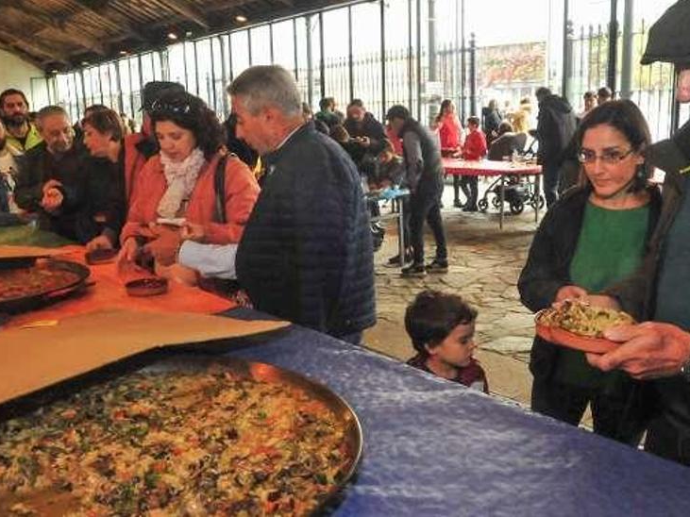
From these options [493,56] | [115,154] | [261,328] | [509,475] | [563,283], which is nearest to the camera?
[509,475]

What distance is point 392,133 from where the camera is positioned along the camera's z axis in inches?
328

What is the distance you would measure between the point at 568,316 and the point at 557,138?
771 centimetres

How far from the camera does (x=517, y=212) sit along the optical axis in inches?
412

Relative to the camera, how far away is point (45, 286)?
2507mm

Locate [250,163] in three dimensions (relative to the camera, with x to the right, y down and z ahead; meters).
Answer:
(-0.84, -0.84, 6.12)

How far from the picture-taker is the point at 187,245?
274cm

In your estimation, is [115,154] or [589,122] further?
[115,154]

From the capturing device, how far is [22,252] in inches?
124

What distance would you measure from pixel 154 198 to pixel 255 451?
85.3 inches

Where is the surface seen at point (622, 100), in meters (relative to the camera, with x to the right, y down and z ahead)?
(0.96, -0.55, 2.42)

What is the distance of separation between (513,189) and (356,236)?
8.13m

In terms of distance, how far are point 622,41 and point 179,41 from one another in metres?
10.9

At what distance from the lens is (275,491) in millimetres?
1197

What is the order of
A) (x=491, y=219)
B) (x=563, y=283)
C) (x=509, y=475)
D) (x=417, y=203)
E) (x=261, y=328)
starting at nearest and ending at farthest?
(x=509, y=475) → (x=261, y=328) → (x=563, y=283) → (x=417, y=203) → (x=491, y=219)

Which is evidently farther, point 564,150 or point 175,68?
point 175,68

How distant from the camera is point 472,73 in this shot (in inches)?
498

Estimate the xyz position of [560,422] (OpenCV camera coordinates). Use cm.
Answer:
(43, 33, 138)

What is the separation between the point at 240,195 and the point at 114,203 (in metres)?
1.35

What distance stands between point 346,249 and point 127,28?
17.5 metres

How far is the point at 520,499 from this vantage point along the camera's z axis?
1.14 meters

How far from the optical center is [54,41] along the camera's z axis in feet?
77.3

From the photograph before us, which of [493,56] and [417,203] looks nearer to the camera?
[417,203]
